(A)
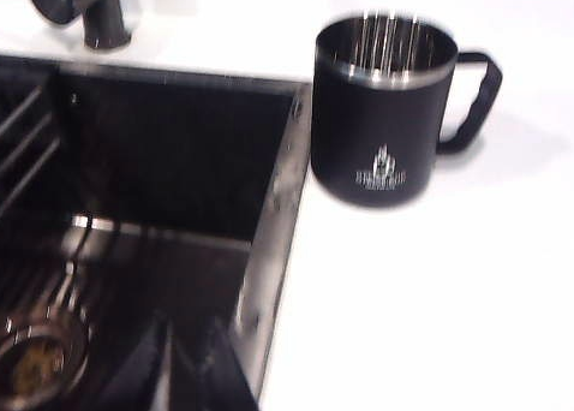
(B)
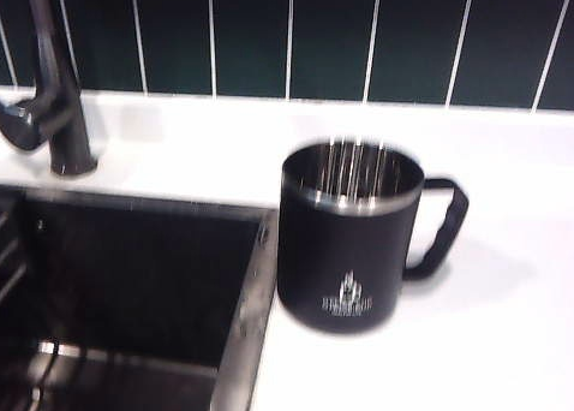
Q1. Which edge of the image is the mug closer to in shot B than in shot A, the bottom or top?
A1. bottom

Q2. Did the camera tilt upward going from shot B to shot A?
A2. no

